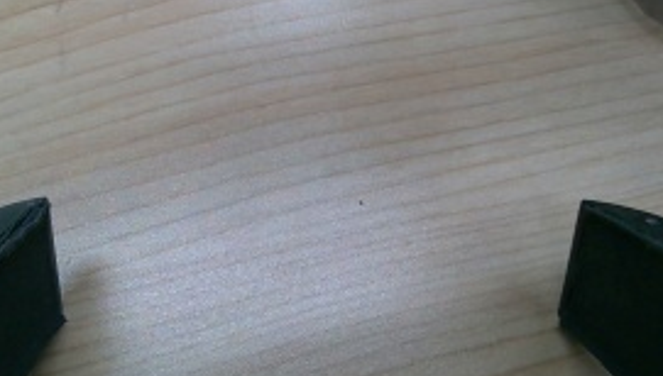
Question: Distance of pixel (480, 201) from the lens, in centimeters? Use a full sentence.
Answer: The depth of pixel (480, 201) is 11.2 centimeters.

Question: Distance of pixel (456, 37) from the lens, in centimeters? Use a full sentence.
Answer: The depth of pixel (456, 37) is 13.2 centimeters.

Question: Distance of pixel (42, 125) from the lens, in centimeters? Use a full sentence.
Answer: The depth of pixel (42, 125) is 10.8 centimeters.

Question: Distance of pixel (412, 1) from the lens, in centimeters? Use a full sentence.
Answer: The depth of pixel (412, 1) is 13.6 centimeters.

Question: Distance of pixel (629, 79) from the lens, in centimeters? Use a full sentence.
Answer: The depth of pixel (629, 79) is 13.2 centimeters.

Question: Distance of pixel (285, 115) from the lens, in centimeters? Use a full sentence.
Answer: The depth of pixel (285, 115) is 11.7 centimeters.

